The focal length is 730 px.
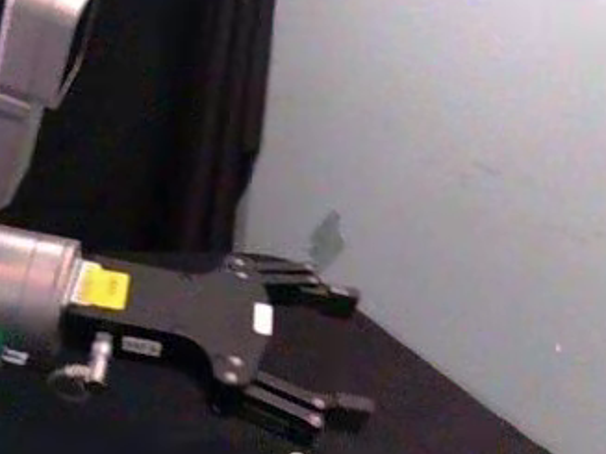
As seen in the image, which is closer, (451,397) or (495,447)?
(495,447)

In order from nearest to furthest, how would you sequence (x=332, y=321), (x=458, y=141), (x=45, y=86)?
(x=45, y=86)
(x=458, y=141)
(x=332, y=321)

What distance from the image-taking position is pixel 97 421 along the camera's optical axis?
1.568 ft

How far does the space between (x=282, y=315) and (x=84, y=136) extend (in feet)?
1.300

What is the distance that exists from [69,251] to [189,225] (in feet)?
2.187

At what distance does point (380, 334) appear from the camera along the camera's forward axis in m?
0.722

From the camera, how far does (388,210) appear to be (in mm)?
744

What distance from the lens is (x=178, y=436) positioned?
479 millimetres

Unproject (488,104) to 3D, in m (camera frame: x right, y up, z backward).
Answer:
(0.153, 0.101, -0.626)

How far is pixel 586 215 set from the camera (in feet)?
1.766

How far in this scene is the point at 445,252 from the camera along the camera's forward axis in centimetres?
66.8

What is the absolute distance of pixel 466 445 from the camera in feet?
1.761

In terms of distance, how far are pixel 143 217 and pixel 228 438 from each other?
57.3 centimetres

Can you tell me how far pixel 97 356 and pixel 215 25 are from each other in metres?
0.703

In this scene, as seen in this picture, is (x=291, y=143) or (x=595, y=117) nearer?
(x=595, y=117)

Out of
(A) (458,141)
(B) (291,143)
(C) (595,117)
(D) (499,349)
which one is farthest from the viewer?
(B) (291,143)

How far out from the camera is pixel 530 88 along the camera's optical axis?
23.10 inches

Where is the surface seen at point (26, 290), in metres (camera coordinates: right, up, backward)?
(-0.124, -0.028, -0.320)

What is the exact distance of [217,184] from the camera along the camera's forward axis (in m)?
0.999

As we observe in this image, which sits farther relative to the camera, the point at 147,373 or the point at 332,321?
the point at 332,321

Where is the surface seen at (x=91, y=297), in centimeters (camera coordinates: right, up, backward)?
(-9.9, -3.3, -33.4)

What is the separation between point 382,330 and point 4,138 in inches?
20.41

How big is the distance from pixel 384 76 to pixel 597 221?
0.295 meters
